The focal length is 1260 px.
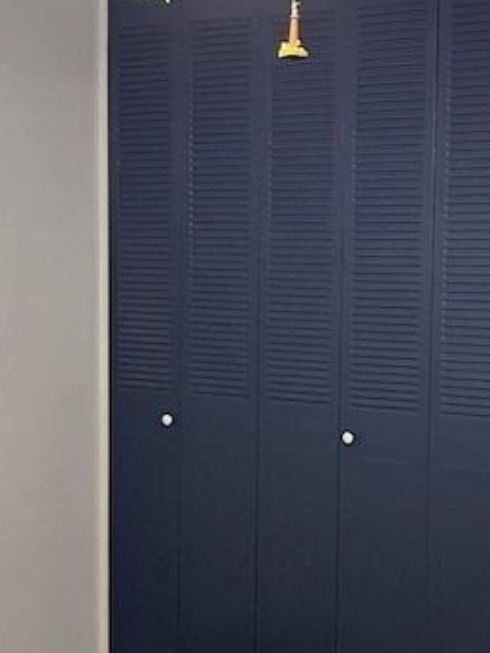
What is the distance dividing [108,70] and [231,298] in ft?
2.78

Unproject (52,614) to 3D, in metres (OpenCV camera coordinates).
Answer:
(-0.60, 0.89, 3.92)

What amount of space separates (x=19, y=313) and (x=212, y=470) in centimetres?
75

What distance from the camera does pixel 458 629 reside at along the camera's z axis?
3.47 m

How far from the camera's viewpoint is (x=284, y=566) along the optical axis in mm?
3757

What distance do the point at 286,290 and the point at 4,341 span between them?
84 cm

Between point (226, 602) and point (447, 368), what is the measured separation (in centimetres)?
103

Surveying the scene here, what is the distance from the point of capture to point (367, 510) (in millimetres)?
3609

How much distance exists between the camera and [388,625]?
358cm

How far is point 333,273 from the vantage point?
144 inches

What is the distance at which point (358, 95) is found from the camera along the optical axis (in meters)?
3.58

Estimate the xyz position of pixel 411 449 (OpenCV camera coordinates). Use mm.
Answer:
(469, 347, 3532)

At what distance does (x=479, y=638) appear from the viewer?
11.3 ft

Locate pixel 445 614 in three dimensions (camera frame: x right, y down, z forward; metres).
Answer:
(0.56, 0.80, 3.49)

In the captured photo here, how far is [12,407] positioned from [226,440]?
65cm

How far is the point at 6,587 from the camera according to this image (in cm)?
374

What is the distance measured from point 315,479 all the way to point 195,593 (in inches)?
22.4

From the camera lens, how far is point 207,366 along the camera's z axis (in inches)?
153
